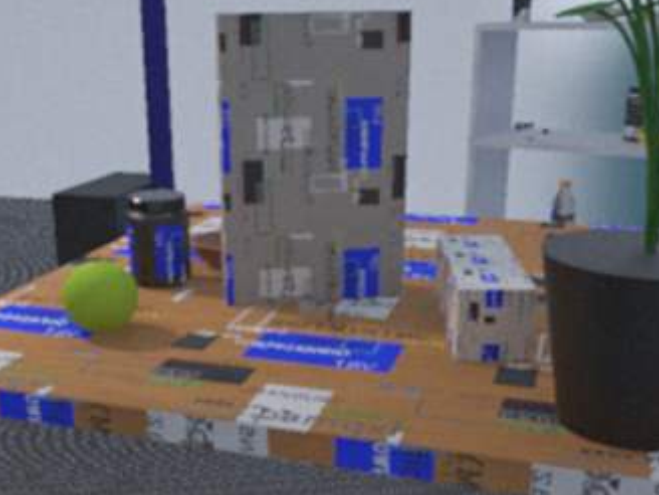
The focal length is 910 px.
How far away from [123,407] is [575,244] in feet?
1.24

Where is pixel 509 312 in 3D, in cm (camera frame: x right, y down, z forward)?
(15.9, 5.9, 81.7)

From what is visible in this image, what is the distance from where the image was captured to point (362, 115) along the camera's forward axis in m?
0.96

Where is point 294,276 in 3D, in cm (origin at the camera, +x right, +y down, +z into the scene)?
(-3.9, 3.2, 98.9)

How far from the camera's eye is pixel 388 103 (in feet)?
3.16

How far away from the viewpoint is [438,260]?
0.99m

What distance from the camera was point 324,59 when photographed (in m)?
0.94

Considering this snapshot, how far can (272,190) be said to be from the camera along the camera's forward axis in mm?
961

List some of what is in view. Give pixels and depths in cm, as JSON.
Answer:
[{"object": "jar", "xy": [159, 238], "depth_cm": 102.3}, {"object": "box", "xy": [485, 298], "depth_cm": 81.4}]

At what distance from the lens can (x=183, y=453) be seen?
101.80 inches

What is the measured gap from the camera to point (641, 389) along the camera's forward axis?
2.099 feet

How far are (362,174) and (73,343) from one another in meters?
0.35

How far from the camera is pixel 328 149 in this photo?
96.2 centimetres

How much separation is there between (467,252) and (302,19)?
11.26 inches
